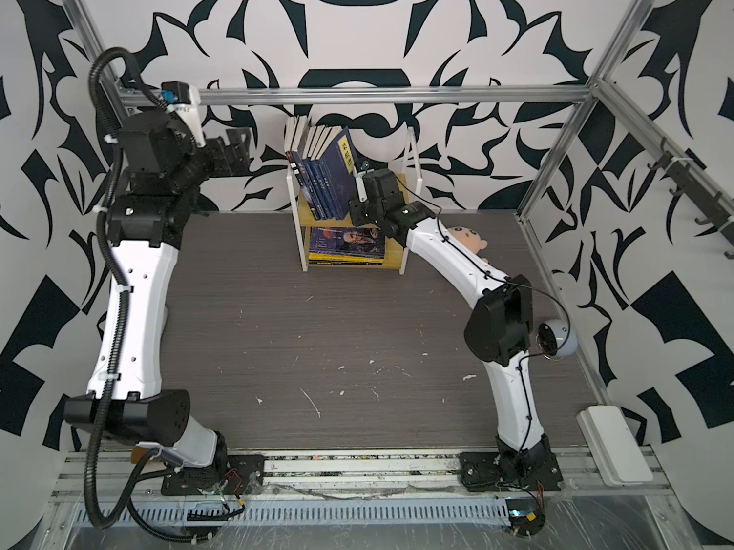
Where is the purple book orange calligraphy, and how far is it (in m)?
(296, 159), 0.804 m
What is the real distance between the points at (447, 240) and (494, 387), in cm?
26.8
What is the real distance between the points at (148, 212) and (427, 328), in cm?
74.7
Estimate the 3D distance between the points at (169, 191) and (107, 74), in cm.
63.1
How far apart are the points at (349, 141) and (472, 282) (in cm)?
48.1
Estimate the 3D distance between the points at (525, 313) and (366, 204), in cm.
38.8
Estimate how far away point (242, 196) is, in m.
1.244
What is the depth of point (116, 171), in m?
0.469
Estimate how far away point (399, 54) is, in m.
0.894
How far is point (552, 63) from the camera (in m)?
0.914
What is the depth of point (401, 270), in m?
1.064
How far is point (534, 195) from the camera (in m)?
1.210
